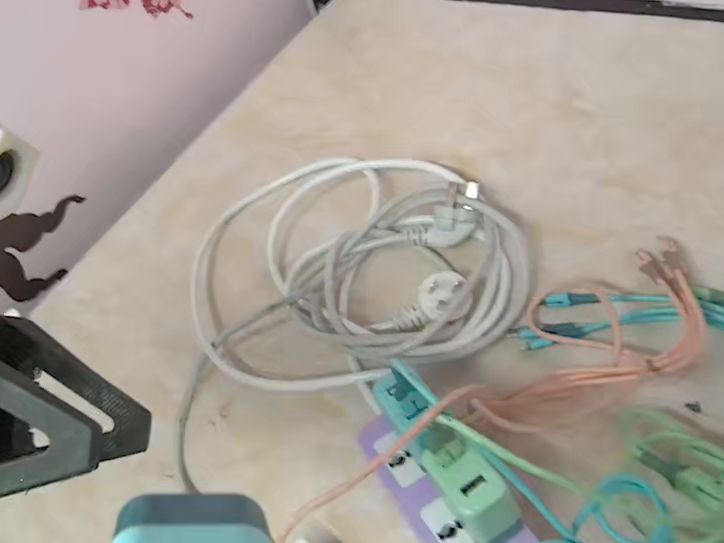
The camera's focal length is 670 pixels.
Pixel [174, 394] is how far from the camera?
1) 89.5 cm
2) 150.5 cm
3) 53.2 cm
3
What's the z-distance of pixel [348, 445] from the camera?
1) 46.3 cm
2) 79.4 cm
1
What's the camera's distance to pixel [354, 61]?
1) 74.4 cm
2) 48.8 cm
1
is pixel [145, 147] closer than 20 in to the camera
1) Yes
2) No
2
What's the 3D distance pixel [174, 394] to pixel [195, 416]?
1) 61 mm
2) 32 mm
2
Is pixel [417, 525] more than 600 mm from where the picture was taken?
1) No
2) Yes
1
